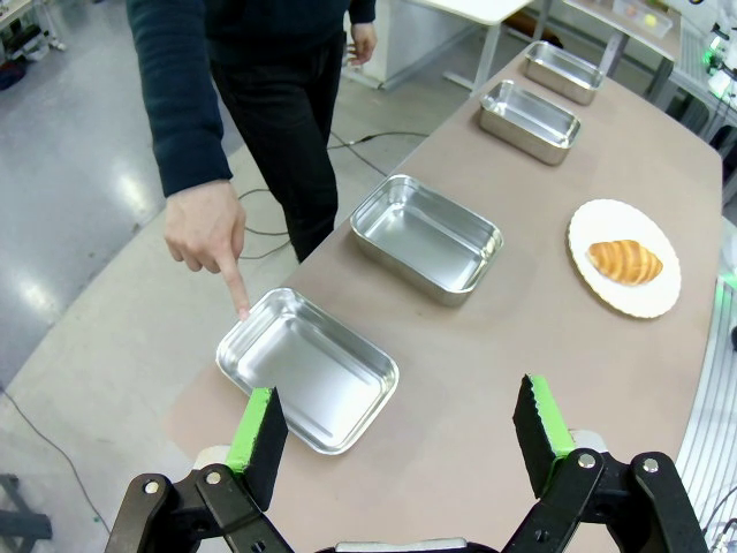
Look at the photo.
Which of pixel column 621, row 318 and pixel column 426, row 98 is at the greater distance from the camera? Answer in a sentence. Of pixel column 621, row 318 and pixel column 426, row 98, the one sitting further away is pixel column 426, row 98.
Could you tell me how far apart pixel column 305, row 180 and pixel column 621, row 318 really are? A rough figure will do. Answer in a sentence. The real-world distance between pixel column 305, row 180 and pixel column 621, row 318 is approximately 0.8 metres.
Where along the depth axis is pixel column 92, row 19, counting from the camera? A rough figure will do. Answer in a sentence. Looking through the camera, pixel column 92, row 19 is about 2.9 metres away.
